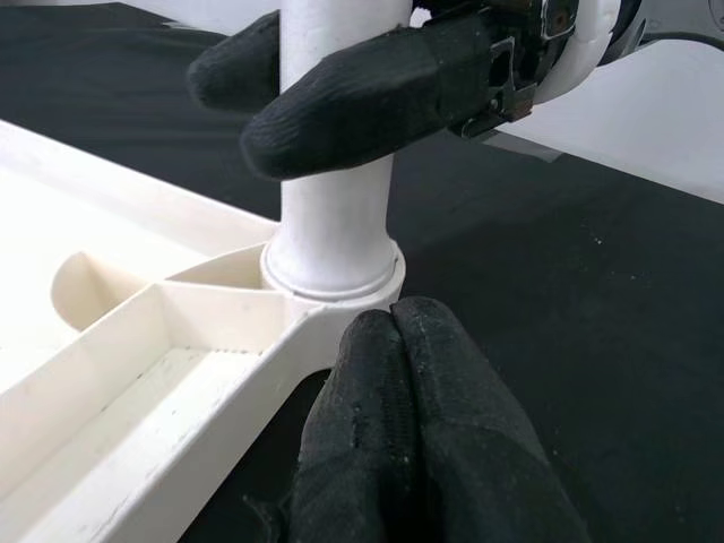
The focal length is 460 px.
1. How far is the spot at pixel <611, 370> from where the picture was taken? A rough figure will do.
~21cm
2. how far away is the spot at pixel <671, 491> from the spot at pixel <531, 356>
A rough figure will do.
~7cm
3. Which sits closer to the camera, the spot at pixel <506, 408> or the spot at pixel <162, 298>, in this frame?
the spot at pixel <506, 408>
